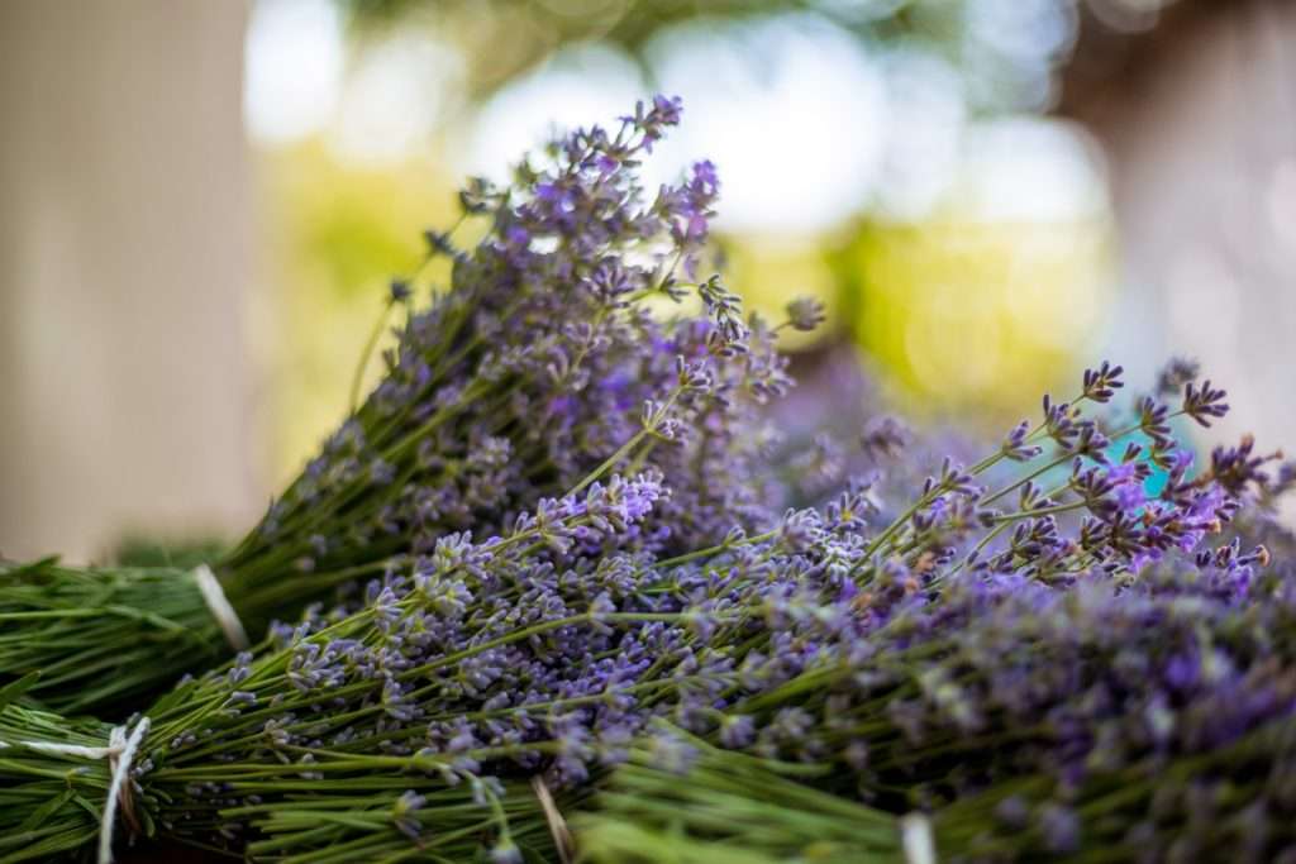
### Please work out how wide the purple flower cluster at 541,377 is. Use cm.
about 15.4 cm

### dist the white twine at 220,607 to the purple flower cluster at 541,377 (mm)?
about 167 mm

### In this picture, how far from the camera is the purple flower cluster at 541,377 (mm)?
about 595 mm

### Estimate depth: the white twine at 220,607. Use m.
about 0.625 m

